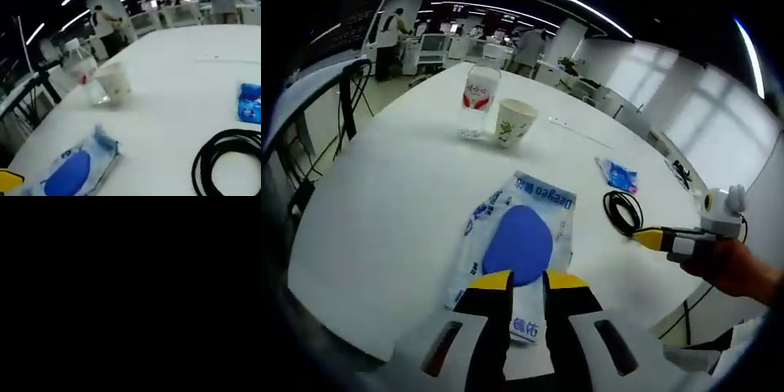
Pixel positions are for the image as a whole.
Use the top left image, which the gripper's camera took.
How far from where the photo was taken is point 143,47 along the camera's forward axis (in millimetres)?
722

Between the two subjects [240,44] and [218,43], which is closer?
[240,44]

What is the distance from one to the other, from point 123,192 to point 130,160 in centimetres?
5.1

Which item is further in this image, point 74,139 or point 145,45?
point 145,45

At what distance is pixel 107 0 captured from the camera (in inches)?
154.09

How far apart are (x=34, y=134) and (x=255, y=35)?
0.93 meters

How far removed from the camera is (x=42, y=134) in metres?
0.42

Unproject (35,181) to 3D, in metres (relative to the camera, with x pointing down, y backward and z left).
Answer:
(0.164, -0.258, 0.213)

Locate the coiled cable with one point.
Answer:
(240, 168)

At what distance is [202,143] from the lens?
0.19 meters

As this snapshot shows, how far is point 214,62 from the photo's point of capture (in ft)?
1.22

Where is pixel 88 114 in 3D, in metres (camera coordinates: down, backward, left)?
(0.039, -0.384, 0.107)

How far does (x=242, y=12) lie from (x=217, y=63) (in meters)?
2.81

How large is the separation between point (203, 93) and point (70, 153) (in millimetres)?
280

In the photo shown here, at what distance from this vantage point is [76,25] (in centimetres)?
436.9

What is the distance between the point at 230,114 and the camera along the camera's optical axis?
212 millimetres

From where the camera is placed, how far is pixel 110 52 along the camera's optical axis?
3501 millimetres

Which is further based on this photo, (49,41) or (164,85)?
(49,41)
